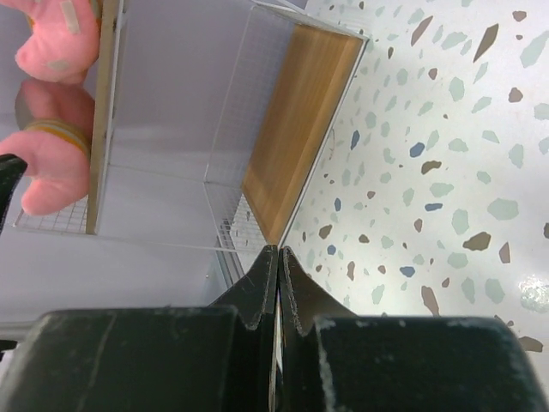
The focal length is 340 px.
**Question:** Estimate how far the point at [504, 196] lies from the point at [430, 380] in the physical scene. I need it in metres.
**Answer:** Around 0.235 m.

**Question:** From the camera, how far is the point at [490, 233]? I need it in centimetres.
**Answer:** I'd say 22.6 cm.

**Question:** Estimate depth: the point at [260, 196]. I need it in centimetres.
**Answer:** Estimated at 54.1 cm.

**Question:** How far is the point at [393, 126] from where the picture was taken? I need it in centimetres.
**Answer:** 31.9 cm.

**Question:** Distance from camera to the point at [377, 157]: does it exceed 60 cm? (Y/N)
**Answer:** N

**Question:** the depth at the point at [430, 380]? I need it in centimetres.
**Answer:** Roughly 2.9 cm from the viewpoint.

